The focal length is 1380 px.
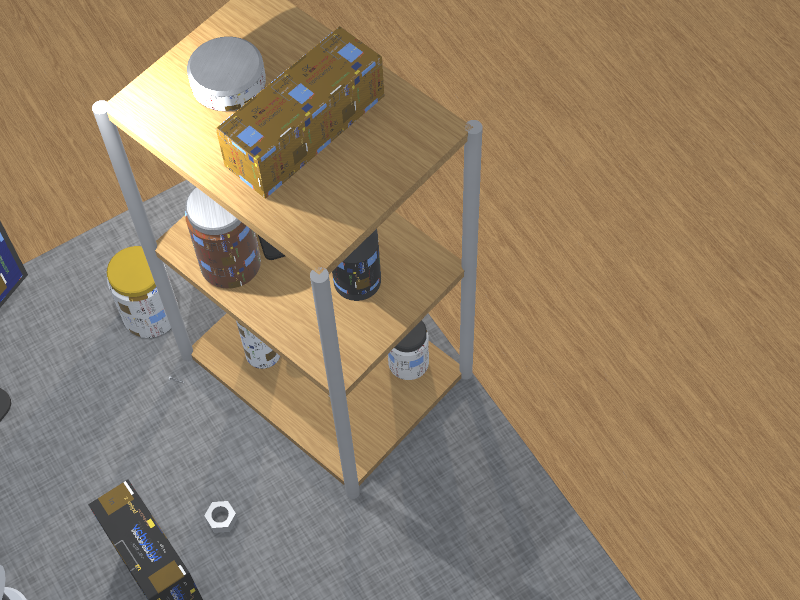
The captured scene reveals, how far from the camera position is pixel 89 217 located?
327.9 cm

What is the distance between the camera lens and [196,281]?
1.78 m

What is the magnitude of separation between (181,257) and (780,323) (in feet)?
5.66

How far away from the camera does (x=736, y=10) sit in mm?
3539

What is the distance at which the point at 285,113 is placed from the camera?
1450 mm

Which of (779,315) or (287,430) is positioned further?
(779,315)

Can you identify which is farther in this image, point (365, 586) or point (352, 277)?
point (365, 586)

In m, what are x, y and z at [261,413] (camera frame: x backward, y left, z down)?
(-2.014, 0.203, 0.166)

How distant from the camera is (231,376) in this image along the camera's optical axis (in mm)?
2043

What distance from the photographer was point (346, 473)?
6.160ft

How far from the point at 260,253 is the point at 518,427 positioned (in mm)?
1305

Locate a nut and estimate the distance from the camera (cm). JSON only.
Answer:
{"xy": [215, 510], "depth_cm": 194.4}

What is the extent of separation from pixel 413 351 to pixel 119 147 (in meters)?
0.55

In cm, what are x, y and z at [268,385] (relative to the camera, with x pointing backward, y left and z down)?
(-203.4, 19.4, 12.6)

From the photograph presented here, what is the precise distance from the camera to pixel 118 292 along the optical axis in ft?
6.53

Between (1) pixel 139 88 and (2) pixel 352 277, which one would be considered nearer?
(1) pixel 139 88

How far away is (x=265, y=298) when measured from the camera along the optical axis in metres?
1.76

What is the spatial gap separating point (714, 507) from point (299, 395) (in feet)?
3.97
